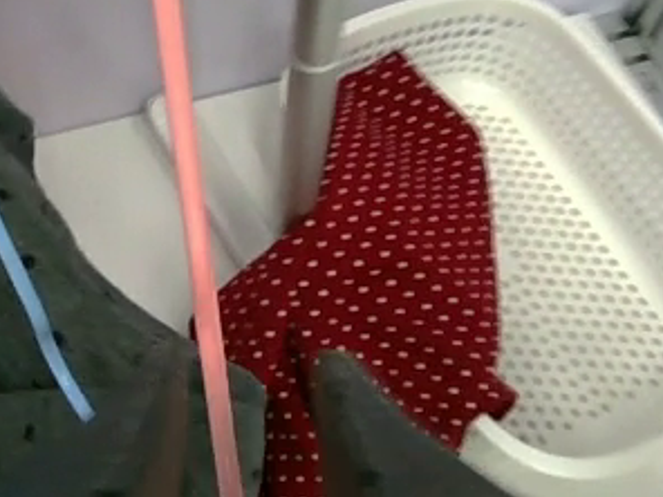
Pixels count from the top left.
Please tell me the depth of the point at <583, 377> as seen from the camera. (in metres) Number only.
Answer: 0.606
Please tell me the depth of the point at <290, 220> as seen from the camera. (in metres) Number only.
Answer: 0.499
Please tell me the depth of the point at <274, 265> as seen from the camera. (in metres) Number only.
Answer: 0.489
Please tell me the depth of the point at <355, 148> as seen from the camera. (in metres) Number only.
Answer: 0.546
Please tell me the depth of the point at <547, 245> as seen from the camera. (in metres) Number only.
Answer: 0.658
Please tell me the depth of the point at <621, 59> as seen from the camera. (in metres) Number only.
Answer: 0.799
